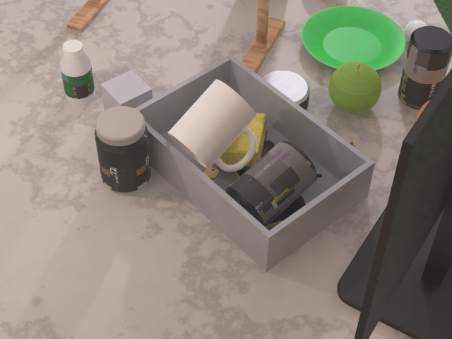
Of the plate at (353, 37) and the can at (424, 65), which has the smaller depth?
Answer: can
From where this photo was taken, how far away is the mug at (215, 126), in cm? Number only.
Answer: 110.5
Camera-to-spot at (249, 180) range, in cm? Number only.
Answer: 108.9
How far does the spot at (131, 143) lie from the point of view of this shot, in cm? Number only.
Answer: 110.8
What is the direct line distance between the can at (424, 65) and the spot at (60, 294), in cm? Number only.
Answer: 62.8
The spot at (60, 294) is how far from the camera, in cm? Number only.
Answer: 106.4
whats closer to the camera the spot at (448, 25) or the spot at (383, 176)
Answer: spot at (383, 176)
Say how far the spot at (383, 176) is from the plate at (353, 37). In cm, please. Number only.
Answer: 32.0
